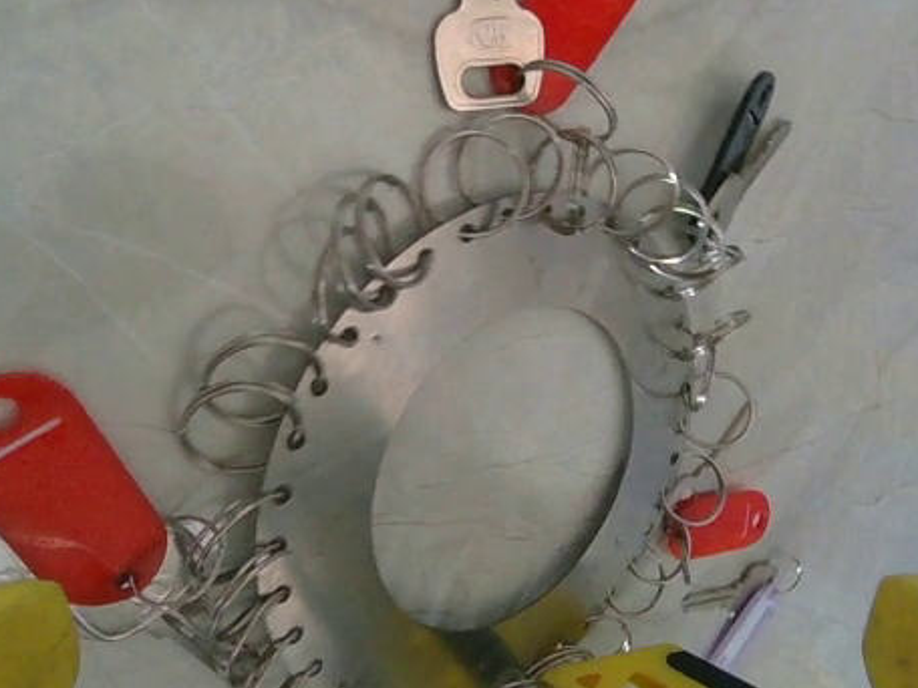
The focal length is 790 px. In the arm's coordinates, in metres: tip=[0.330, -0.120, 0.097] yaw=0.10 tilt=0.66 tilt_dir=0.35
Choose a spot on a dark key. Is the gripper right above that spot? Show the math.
Dark key: at (739, 137)
Spot straight below the gripper: (221, 408)
Gap right in the picture ≈ 0.144 m
Gap up in the picture ≈ 0.044 m
Picture right, in the arm's axes = (cos(yaw), sin(yaw)) = (cos(0.10), sin(0.10)) = (0.995, 0.100)
Picture up, in the arm's axes = (-sin(yaw), cos(yaw)) = (-0.100, 0.995)
Move = gap right · picture right + gap up · picture up = 0.144 · (0.995, 0.100) + 0.044 · (-0.100, 0.995) = (0.139, 0.058) m
Target = tip + move = (0.330, -0.120) + (0.139, 0.058) = (0.469, -0.062) m
Distance to move = √(0.139² + 0.058²) = 0.151 m
Lined up (within 0.02 m)? 0.151 ≥ 0.02, so no
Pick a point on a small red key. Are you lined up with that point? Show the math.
Small red key: at (717, 528)
Spot straight below the gripper: (221, 408)
Gap right in the picture ≈ 0.160 m
Gap up in the picture ≈ -0.085 m
Picture right, in the arm's axes = (cos(yaw), sin(yaw)) = (cos(0.10), sin(0.10)) = (0.995, 0.100)
Picture up, in the arm's axes = (-sin(yaw), cos(yaw)) = (-0.100, 0.995)
Move = gap right · picture right + gap up · picture up = 0.160 · (0.995, 0.100) + (-0.085) · (-0.100, 0.995) = (0.168, -0.069) m
Target = tip + move = (0.330, -0.120) + (0.168, -0.069) = (0.498, -0.189) m
Distance to move = √(0.168² + (-0.069)²) = 0.182 m
Lined up (within 0.02 m)? 0.182 ≥ 0.02, so no
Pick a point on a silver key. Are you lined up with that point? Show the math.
Silver key: at (492, 47)
Spot straight below the gripper: (221, 408)
Gap right in the picture ≈ 0.062 m
Gap up in the picture ≈ 0.066 m
Picture right, in the arm's axes = (cos(yaw), sin(yaw)) = (cos(0.10), sin(0.10)) = (0.995, 0.100)
Picture up, in the arm's axes = (-sin(yaw), cos(yaw)) = (-0.100, 0.995)
Move = gap right · picture right + gap up · picture up = 0.062 · (0.995, 0.100) + 0.066 · (-0.100, 0.995) = (0.055, 0.072) m
Target = tip + move = (0.330, -0.120) + (0.055, 0.072) = (0.385, -0.048) m
Distance to move = √(0.055² + 0.072²) = 0.091 m
Lined up (within 0.02 m)? 0.091 ≥ 0.02, so no
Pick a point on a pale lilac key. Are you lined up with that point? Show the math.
Pale lilac key: at (743, 624)
Spot straight below the gripper: (221, 408)
Gap right in the picture ≈ 0.188 m
Gap up in the picture ≈ -0.139 m
Picture right, in the arm's axes = (cos(yaw), sin(yaw)) = (cos(0.10), sin(0.10)) = (0.995, 0.100)
Picture up, in the arm's axes = (-sin(yaw), cos(yaw)) = (-0.100, 0.995)
Move = gap right · picture right + gap up · picture up = 0.188 · (0.995, 0.100) + (-0.139) · (-0.100, 0.995) = (0.201, -0.120) m
Target = tip + move = (0.330, -0.120) + (0.201, -0.120) = (0.531, -0.240) m
Distance to move = √(0.201² + (-0.120)²) = 0.234 m
Lined up (within 0.02 m)? 0.234 ≥ 0.02, so no
